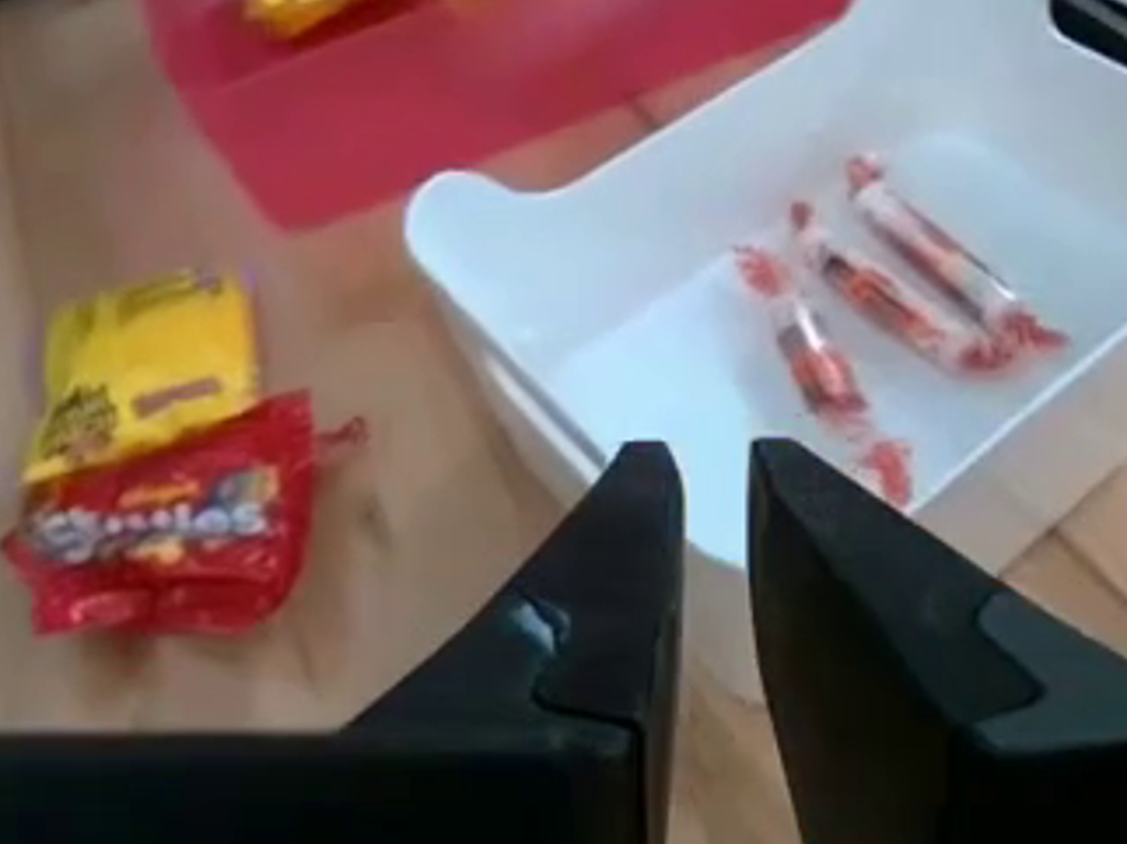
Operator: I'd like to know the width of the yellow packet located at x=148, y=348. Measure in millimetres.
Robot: Approximately 59 mm.
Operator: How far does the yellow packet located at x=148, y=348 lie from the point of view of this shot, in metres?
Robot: Depth: 0.331 m.
